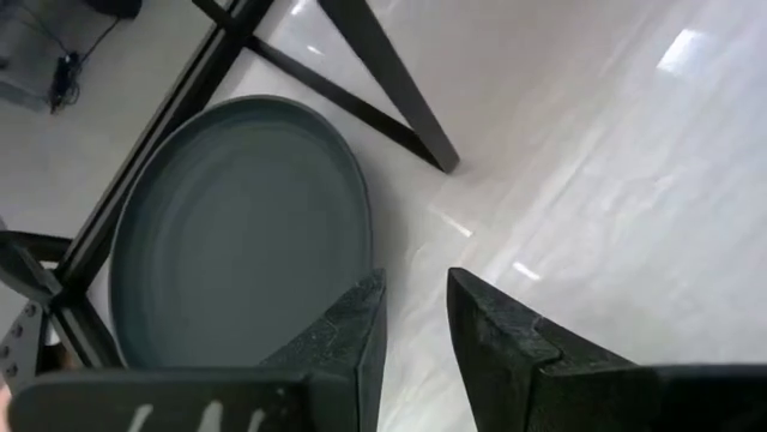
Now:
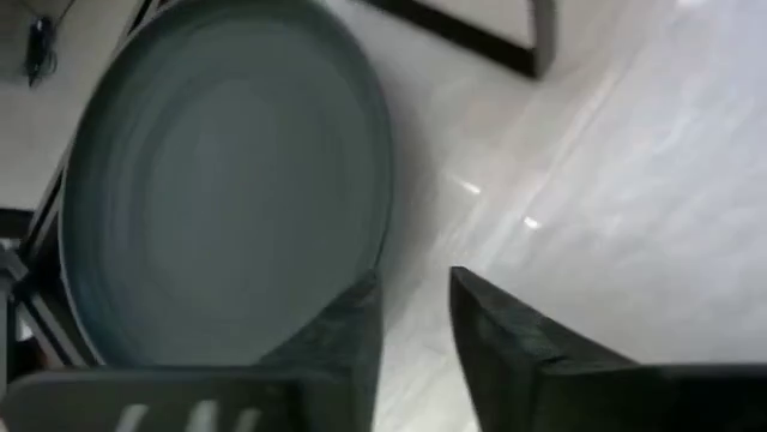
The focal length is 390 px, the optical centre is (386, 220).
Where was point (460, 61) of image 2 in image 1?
[399, 153]
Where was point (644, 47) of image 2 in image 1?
[516, 157]
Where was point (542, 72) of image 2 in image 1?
[452, 167]
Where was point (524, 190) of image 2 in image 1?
[435, 249]
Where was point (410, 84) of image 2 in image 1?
[364, 166]
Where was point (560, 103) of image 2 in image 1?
[462, 190]
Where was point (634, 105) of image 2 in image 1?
[508, 196]
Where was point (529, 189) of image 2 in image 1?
[438, 249]
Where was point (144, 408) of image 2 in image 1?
on the gripper
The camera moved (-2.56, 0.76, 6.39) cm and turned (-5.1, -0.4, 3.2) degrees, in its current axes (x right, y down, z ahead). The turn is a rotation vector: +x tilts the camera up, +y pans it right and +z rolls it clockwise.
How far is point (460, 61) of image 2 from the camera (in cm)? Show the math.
Same point in image 1: (399, 153)
Lens distortion: small
Without the rotation = (399, 153) rotated by (5.1, 0.4, -3.2) degrees = (397, 116)
Parallax in x = 397 - 460 = -63 px
Pixels from centre = 397 - 386 = 11 px
Depth = (focal length · move right - pixels from centre · move ahead) / parallax = (390 · (-2.56) - 11 · 6.39) / (-63) = (-998.4 - 70.29) / (-63) = -1068.69 / (-63) = 17.0 cm
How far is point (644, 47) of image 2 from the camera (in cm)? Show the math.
Same point in image 1: (516, 157)
Lens distortion: small
Without the rotation = (516, 157) rotated by (5.1, 0.4, -3.2) degrees = (517, 113)
Parallax in x = 517 - 644 = -127 px
Pixels from centre = 517 - 386 = 131 px
Depth = (focal length · move right - pixels from centre · move ahead) / parallax = (390 · (-2.56) - 131 · 6.39) / (-127) = (-998.4 - 837.09) / (-127) = -1835.49 / (-127) = 14.5 cm
